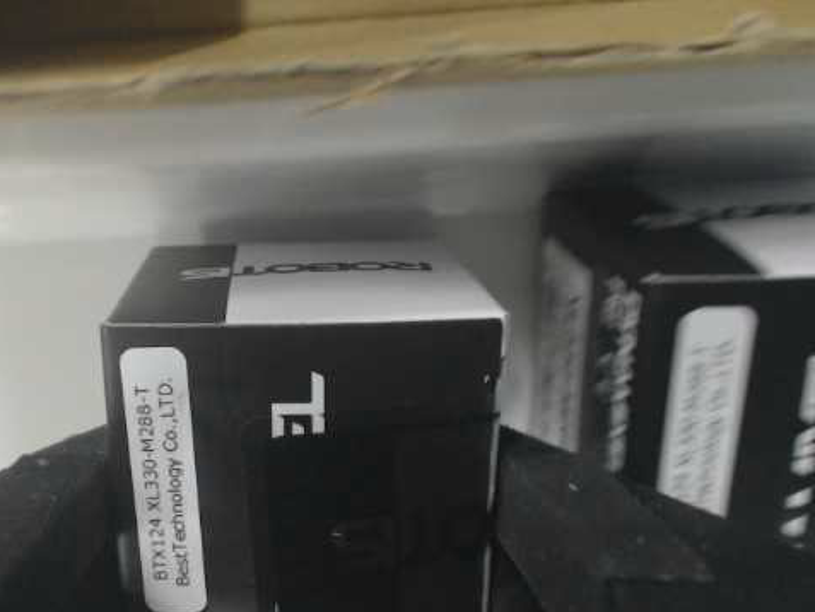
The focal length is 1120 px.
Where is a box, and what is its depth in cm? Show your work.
Position in the image: (299, 392)
Edges: (118, 498), (491, 494)
Span in the image = √((491 − 118)² + (498 − 494)²) = 373 px
True span ≈ 4.5 cm
Depth = focal length × true span ÷ span in the image = 1120 × 4.5 ÷ 373 = 13.5 cm
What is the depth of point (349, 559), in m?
0.14
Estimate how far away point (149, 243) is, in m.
0.17
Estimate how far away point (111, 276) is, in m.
0.17
